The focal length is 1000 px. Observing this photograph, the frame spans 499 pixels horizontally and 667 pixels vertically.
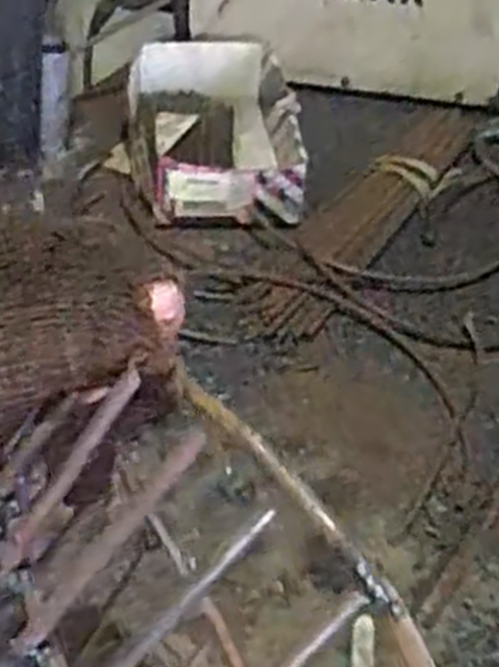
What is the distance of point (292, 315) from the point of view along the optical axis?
0.756m

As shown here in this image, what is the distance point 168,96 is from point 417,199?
0.273m

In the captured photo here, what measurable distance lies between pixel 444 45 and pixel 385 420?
1.488 feet

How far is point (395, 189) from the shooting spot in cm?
88.1

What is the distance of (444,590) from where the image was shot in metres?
0.595

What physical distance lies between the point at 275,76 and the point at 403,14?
0.134 metres

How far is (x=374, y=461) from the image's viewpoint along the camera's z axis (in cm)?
66.5

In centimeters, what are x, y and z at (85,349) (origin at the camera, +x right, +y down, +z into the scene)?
(-4.1, 0.4, 24.2)

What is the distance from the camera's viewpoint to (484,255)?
83.8 cm

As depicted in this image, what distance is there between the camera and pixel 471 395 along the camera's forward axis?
723 millimetres

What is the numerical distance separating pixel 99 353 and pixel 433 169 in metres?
0.715

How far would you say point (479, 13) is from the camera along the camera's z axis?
3.132ft

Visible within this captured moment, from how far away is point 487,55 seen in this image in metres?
0.979

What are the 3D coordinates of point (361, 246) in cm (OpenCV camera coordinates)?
(9.0, -7.2, 82.8)

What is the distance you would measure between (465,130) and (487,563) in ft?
1.616

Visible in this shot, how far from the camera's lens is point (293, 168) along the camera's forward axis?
80.5cm

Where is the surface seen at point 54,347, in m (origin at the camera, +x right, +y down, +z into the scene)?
(-0.049, 0.003, 0.243)

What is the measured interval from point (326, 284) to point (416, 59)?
33.4 centimetres
